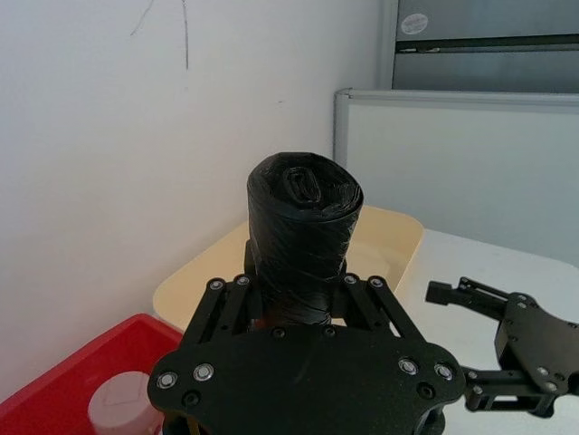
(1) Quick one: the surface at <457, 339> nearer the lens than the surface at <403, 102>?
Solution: yes
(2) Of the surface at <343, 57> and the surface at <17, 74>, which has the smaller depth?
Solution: surface at <17, 74>
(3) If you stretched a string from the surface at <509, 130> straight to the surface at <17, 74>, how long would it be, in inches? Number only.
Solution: 29.7
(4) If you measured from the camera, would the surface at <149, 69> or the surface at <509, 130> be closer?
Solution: surface at <149, 69>
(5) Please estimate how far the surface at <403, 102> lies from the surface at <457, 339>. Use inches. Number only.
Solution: 18.8
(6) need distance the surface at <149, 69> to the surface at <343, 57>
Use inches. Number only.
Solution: 18.7
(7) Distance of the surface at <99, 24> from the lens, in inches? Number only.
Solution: 12.7
